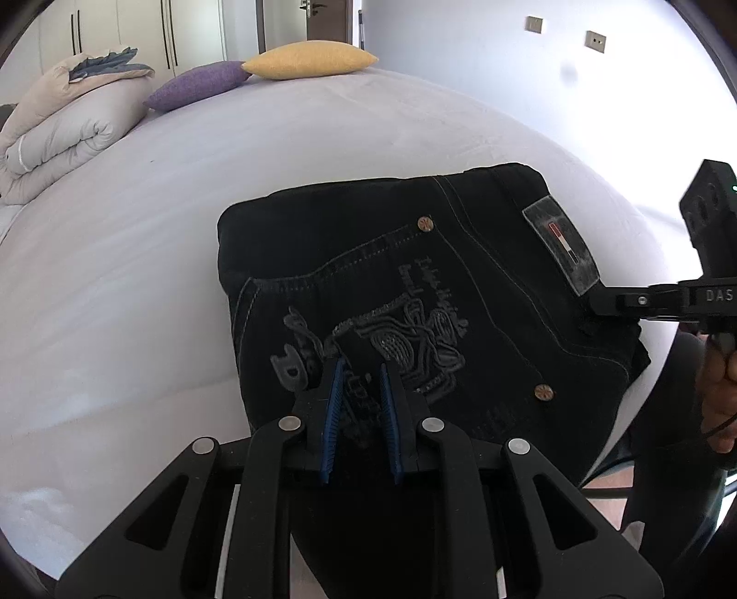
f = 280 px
Question: Need depth of the spot at (199, 82) from the camera.
Answer: Roughly 54.6 centimetres from the viewpoint.

Question: Quick one: the spot at (462, 438) nearer the lens than the spot at (267, 504)? Reply YES or NO.
Answer: NO

Question: Estimate the distance between the camera and the spot at (166, 500).
Answer: Depth: 4.4 centimetres.

Question: What's the 3D distance the spot at (199, 82) to the spot at (240, 464)?
Answer: Roughly 94.3 centimetres.

Question: quick q: the spot at (240, 464) under 4 centimetres from the cam? Reply YES or NO.
Answer: NO

